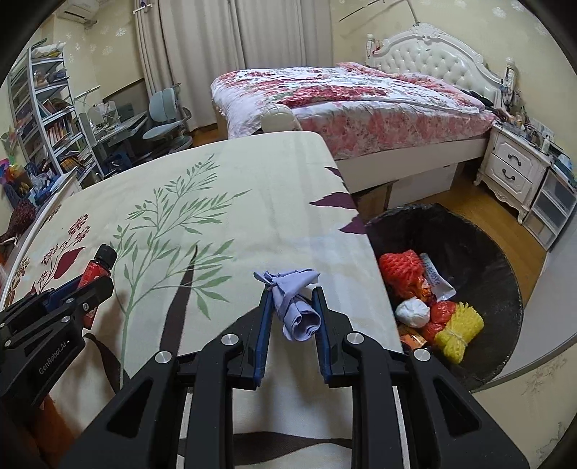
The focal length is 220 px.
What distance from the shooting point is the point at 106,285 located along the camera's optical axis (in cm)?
12.4

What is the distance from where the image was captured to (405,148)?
2.604ft

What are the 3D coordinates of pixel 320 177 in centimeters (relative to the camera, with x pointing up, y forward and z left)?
(7.6, 25.0, -3.4)

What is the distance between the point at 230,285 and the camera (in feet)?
0.519

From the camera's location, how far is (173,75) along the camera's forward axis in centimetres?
176.0

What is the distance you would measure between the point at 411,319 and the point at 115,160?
7.528 feet

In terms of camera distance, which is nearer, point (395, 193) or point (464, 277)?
point (464, 277)

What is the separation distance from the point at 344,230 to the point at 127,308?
20.3cm

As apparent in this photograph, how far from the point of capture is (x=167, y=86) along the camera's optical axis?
1.816m

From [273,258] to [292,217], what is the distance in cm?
5.0

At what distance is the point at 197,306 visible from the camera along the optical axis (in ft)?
0.481

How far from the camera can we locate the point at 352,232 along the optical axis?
19.0cm

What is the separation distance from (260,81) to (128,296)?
1341 millimetres

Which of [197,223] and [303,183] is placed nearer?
[197,223]

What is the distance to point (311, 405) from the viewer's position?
10.1 centimetres

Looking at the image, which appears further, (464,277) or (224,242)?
(464,277)

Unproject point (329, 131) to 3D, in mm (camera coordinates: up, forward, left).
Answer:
(344, 620, -118)
